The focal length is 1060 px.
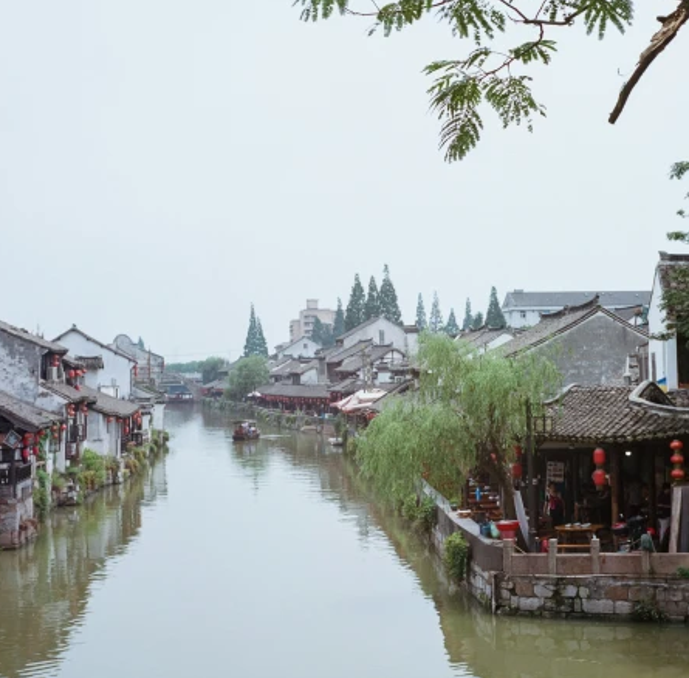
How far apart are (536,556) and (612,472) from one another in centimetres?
292

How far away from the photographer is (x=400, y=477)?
21.1 meters

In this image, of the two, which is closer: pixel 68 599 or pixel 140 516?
pixel 68 599

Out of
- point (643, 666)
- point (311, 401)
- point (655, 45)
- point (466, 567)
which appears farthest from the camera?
point (311, 401)

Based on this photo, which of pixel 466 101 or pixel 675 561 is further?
pixel 675 561

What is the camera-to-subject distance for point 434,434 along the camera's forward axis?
20.0 metres

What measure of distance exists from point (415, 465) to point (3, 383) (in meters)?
15.8

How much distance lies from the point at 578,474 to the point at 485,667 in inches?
323

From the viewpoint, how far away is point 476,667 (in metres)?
14.8

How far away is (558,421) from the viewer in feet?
62.9

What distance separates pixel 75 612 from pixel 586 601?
8.66m

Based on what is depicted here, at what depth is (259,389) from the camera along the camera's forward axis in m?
79.8

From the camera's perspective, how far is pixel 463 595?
1870 cm

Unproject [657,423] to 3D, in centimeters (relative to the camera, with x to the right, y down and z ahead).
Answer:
(522, 141, 1748)

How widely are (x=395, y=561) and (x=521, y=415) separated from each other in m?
5.03

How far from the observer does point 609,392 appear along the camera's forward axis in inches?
795

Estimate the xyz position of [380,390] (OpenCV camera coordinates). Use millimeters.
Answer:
(1682, 2442, 49699)

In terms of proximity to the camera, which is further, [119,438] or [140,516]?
[119,438]

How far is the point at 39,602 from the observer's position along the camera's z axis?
19056 millimetres

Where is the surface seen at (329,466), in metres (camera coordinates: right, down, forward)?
(-0.62, 5.21, 43.19)

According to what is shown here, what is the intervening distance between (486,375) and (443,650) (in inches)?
229

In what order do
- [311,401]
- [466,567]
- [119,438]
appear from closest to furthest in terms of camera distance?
1. [466,567]
2. [119,438]
3. [311,401]

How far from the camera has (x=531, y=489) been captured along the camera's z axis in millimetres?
18304
